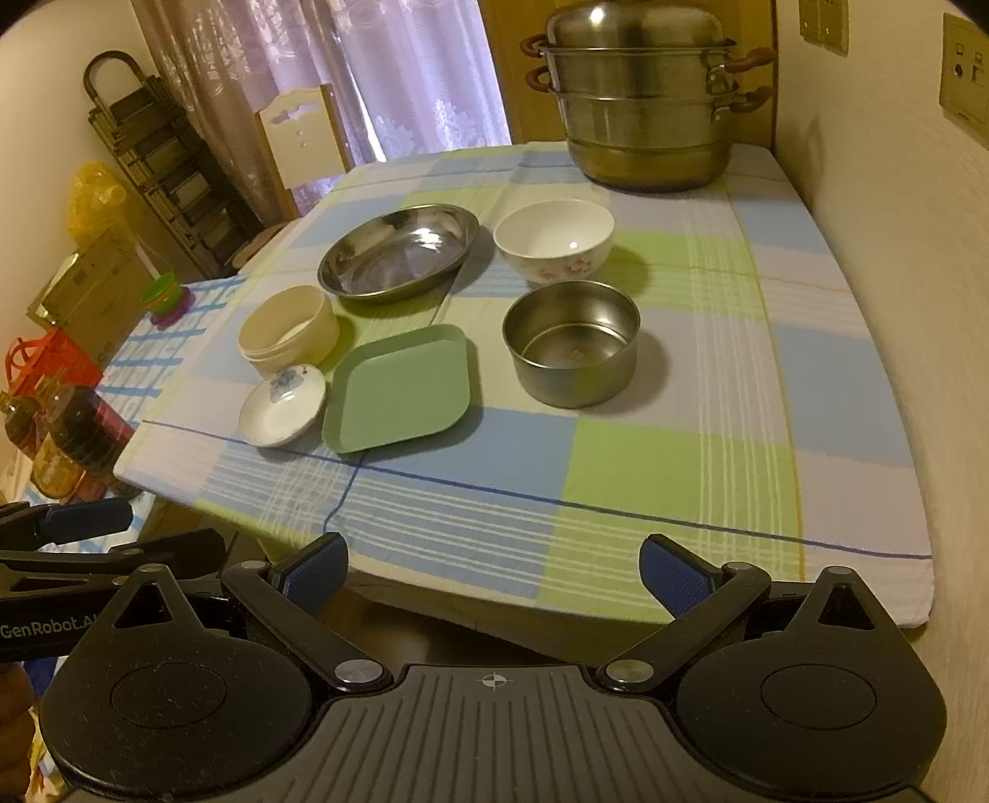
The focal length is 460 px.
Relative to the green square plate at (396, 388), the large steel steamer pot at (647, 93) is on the right in the image.
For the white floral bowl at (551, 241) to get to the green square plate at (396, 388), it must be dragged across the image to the left.
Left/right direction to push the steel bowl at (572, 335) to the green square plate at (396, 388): left.
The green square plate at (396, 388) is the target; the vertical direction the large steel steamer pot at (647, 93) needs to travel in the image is down.
